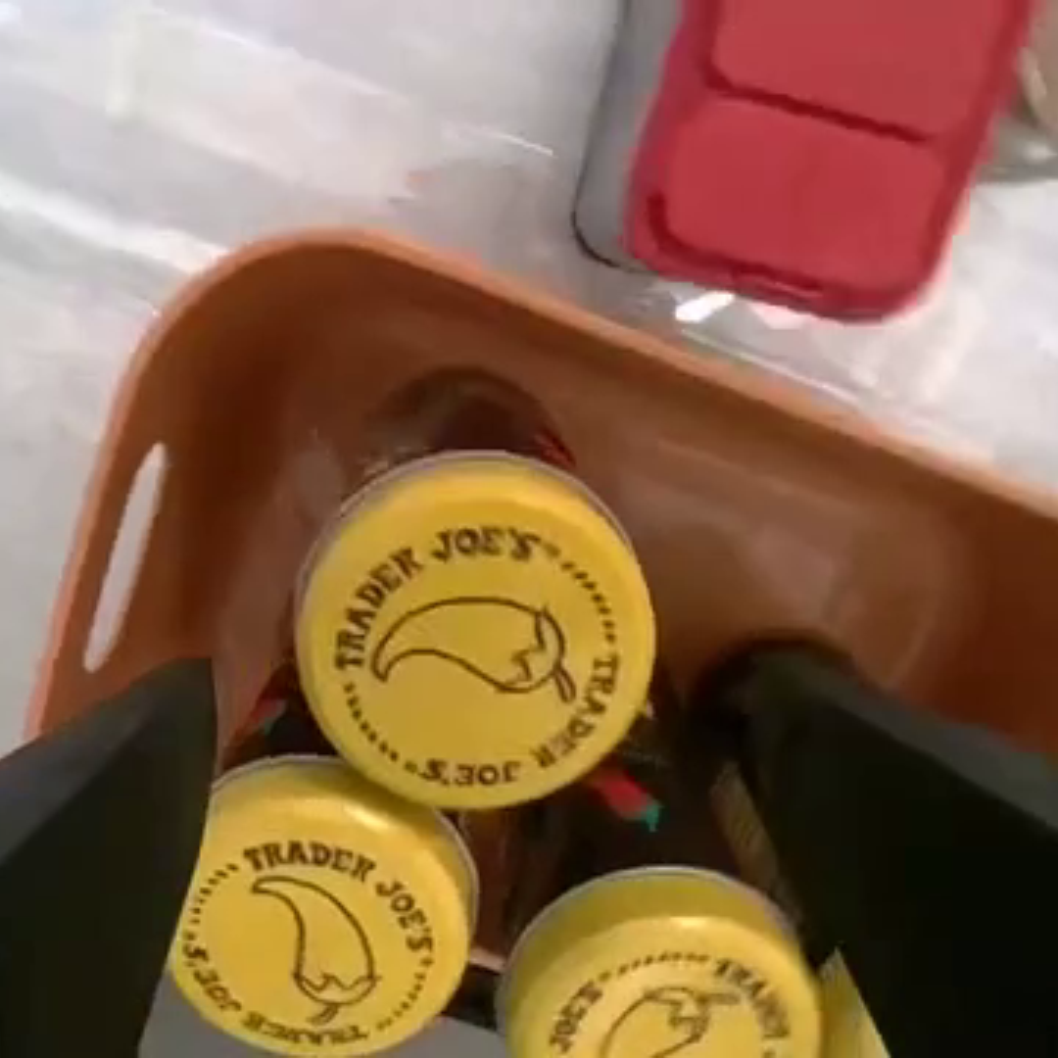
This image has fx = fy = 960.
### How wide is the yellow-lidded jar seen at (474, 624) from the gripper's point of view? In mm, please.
49 millimetres

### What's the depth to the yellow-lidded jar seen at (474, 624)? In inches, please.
5.2 inches

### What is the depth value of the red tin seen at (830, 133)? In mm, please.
137 millimetres

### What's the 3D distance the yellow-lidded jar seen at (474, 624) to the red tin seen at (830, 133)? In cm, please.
8.7 centimetres

